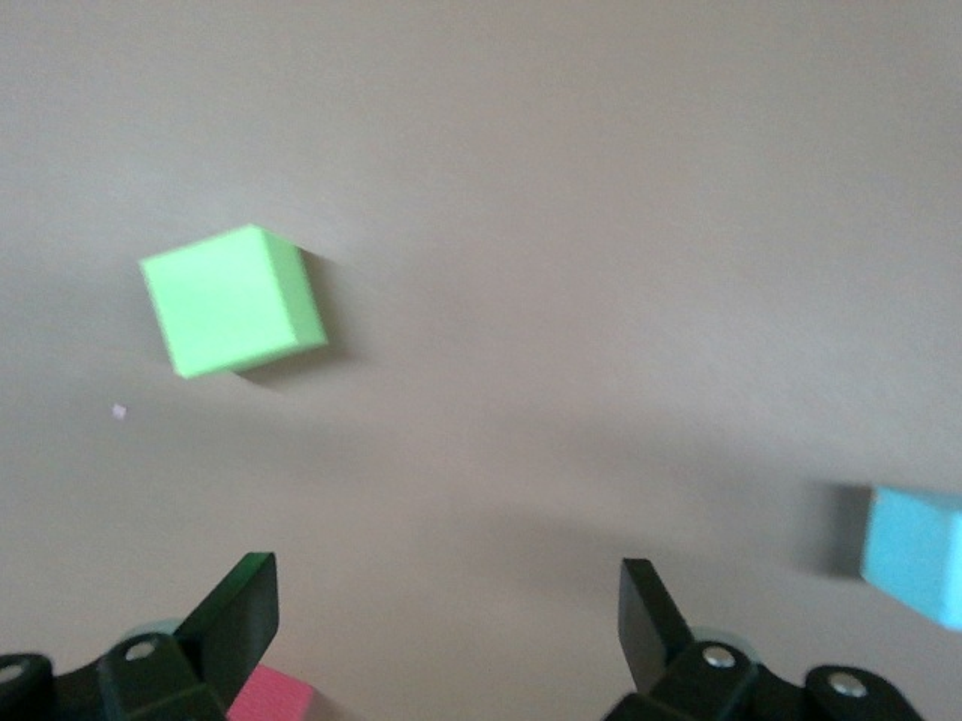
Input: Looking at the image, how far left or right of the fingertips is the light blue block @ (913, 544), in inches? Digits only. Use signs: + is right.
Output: 9.8
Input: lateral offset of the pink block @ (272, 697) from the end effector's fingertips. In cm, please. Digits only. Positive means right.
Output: -11.4
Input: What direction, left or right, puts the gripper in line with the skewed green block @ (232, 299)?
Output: left
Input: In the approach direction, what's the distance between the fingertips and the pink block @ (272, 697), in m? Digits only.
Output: 0.159
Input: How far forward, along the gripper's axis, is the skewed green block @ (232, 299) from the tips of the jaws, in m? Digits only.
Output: 0.131
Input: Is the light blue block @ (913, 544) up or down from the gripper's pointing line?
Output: down
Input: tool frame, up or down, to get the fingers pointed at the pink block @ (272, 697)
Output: down
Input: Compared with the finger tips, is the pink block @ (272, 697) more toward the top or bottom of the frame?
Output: bottom
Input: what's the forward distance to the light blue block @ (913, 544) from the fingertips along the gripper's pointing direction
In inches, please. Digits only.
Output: 6.1
